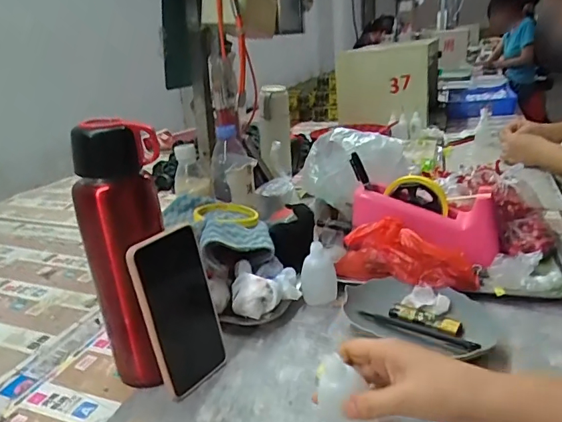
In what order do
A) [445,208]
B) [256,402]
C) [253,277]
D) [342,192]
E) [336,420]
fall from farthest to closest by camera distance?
[342,192] > [445,208] > [253,277] > [256,402] > [336,420]

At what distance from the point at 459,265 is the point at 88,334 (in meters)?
0.461

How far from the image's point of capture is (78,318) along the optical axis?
2.013 ft

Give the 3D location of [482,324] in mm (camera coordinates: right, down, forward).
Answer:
(220, 125, 511)

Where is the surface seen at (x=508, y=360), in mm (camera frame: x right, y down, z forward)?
(227, 149, 465)

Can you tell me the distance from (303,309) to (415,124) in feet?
3.181

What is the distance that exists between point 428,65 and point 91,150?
1224 millimetres

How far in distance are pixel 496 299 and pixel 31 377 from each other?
53.3cm

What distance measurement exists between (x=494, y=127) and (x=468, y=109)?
35.8 centimetres

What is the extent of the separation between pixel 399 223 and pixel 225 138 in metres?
0.318

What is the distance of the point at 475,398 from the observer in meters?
0.326

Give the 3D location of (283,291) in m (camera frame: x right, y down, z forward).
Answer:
(0.003, 0.098, 0.563)

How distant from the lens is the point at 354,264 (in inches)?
23.69

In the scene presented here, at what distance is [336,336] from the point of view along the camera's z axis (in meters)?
0.527

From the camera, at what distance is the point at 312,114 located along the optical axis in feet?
6.069

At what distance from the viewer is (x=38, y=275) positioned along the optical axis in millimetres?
740

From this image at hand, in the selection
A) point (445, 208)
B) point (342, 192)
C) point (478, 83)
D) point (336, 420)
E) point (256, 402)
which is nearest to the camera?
point (336, 420)

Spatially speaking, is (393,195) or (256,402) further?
(393,195)

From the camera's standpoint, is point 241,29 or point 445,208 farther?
point 241,29

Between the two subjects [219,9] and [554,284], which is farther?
[219,9]

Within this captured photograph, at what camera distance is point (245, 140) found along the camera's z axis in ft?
2.763

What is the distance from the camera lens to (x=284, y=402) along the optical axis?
17.34 inches

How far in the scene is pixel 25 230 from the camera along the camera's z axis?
92.5 cm
